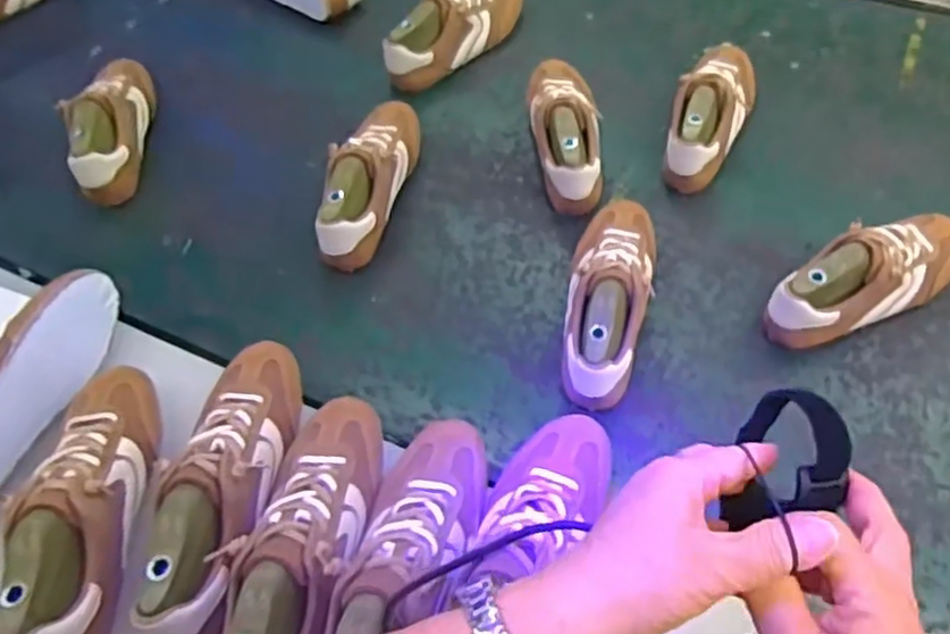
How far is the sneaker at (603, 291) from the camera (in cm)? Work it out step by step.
Edges: (623, 198), (593, 411)
Real span across the line of sight ≈ 21.0 cm
Span in the image = sqrt((623 - 593)^2 + (411 - 198)^2) = 215 px
Focal length ≈ 730 px
Depth = focal length * real span / span in the image = 730 * 21.0 / 215 = 71.3 cm
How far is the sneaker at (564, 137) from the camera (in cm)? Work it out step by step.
Edges: (555, 58), (577, 216)
Real span across the line of sight ≈ 18.9 cm
Span in the image = sqrt((577 - 555)^2 + (216 - 58)^2) = 160 px
Depth = focal length * real span / span in the image = 730 * 18.9 / 160 = 86.2 cm
